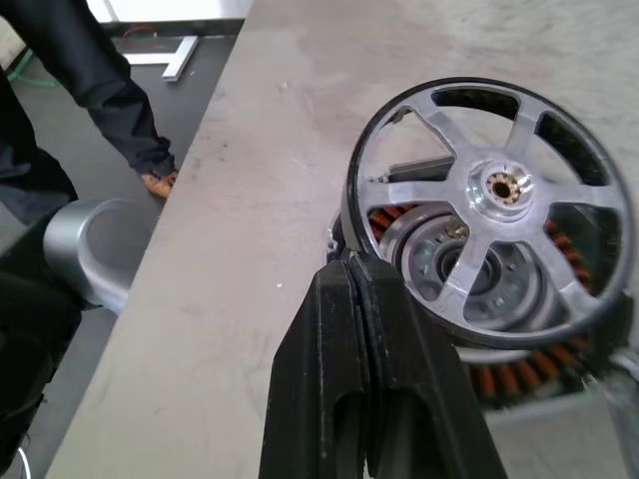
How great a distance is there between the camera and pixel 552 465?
11.7 centimetres

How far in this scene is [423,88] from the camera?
106mm

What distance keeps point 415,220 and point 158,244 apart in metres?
0.122

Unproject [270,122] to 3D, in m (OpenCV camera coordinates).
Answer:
(-0.026, -0.065, 0.219)

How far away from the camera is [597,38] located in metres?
0.230

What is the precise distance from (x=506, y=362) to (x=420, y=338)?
2.56 inches

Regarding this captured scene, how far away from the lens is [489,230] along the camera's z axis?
99 mm

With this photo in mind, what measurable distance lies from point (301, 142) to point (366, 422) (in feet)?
0.555

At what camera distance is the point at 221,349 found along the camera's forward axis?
0.501 feet

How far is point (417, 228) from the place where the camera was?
11.7 cm

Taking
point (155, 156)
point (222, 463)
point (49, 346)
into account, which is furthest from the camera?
point (155, 156)

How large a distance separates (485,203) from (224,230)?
12.0 cm

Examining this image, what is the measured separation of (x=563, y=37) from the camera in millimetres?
235

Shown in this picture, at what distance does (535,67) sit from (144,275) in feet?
0.771

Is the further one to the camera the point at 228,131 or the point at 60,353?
the point at 60,353

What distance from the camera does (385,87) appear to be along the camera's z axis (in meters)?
0.225

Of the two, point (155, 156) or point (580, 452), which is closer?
point (580, 452)

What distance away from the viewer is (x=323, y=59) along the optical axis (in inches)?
9.60

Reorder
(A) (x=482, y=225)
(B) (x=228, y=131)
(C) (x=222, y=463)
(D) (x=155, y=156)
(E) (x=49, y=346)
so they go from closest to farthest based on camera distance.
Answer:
(A) (x=482, y=225) → (C) (x=222, y=463) → (B) (x=228, y=131) → (E) (x=49, y=346) → (D) (x=155, y=156)

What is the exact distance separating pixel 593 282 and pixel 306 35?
23.0 cm

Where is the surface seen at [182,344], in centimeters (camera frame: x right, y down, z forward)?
(-5.3, 4.2, 15.6)

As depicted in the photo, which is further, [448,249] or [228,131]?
[228,131]

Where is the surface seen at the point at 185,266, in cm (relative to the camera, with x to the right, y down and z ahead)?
(-5.8, 1.2, 17.5)
